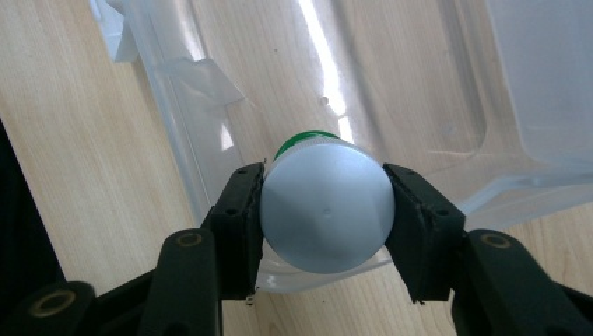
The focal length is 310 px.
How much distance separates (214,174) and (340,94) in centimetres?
10.6

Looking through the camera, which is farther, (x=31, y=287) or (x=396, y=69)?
(x=31, y=287)

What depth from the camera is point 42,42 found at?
210 mm

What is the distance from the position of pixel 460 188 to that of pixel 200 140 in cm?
19.1

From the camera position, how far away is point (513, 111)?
0.712ft

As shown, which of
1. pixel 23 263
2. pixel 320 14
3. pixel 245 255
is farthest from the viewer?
pixel 23 263

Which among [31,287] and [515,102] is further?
[31,287]

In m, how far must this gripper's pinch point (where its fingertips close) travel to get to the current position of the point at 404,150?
0.128

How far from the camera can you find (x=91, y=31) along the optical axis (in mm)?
210

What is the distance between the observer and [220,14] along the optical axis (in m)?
0.209

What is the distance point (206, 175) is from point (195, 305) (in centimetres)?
17.4

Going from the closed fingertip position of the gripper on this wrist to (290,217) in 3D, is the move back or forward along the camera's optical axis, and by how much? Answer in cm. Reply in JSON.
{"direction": "back", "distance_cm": 2.5}

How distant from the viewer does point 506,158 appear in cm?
21.9

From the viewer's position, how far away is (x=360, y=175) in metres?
0.086

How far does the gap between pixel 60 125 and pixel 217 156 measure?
11.3cm

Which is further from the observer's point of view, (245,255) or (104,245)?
(104,245)

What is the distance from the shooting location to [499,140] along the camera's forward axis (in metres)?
0.218

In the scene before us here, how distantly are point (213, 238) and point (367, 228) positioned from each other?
4.3 centimetres

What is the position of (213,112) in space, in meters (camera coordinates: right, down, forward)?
(-0.058, -0.039, 0.214)

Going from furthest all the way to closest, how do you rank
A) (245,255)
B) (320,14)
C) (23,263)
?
(23,263)
(320,14)
(245,255)

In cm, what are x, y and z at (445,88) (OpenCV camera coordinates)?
(10.6, -5.6, 21.5)

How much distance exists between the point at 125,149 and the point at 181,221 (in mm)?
65

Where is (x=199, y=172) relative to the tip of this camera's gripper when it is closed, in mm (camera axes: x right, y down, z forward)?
(-78, -3, 105)

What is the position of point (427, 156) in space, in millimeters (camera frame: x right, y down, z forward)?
(95, -8, 218)

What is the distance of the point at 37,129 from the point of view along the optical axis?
0.214 metres

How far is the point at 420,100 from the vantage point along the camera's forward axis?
215 millimetres

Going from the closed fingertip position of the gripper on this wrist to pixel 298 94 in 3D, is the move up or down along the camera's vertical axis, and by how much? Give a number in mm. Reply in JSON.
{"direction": "up", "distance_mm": 58}
